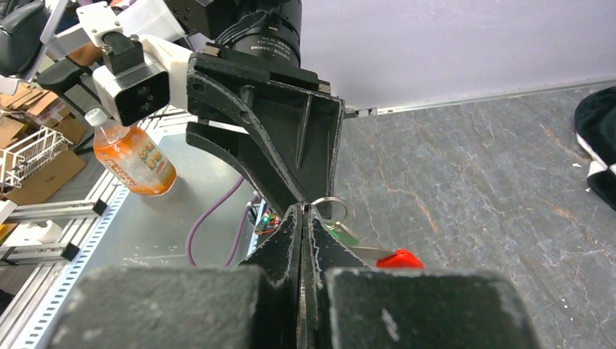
1. Give me the depth of the spot at (309, 43). Give it in inches. A rough figure will do.
It's roughly 26 in from the lens.
2. depth of the orange drink bottle located at (134, 161)
Give it in inches. A rough figure will do.
The camera is 23 in from the orange drink bottle located at (134, 161).
3. How far is the spot at (309, 43) to the orange drink bottle located at (134, 161)? Give it in inches. A rough figure will do.
They're about 16 in apart.
